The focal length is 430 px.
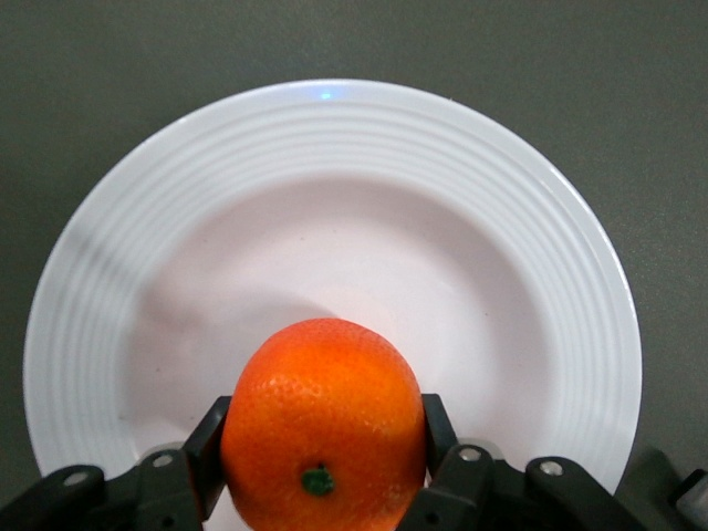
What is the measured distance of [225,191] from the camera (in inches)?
5.79

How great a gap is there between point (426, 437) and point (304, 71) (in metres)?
0.14

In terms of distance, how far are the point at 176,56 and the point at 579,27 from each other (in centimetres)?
16.1

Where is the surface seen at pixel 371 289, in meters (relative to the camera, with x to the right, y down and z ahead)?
(0.006, 0.008, 0.175)

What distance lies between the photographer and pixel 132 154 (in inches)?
5.49

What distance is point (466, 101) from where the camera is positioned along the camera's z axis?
174mm

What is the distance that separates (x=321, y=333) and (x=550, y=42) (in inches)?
5.81

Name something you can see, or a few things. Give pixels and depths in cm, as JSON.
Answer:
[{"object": "plate", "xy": [531, 209], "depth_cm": 14.8}]

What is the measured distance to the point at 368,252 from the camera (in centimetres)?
17.2

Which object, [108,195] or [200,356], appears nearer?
[108,195]

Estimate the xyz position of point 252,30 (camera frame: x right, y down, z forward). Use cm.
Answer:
(-4.1, -9.4, 16.7)

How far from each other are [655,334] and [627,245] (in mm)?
43

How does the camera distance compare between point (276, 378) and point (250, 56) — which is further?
point (250, 56)

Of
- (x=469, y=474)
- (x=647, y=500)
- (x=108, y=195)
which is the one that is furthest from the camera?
(x=647, y=500)

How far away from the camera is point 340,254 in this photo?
0.563ft

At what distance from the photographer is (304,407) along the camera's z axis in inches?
4.69

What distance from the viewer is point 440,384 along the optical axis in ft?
0.59

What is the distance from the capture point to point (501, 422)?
172mm
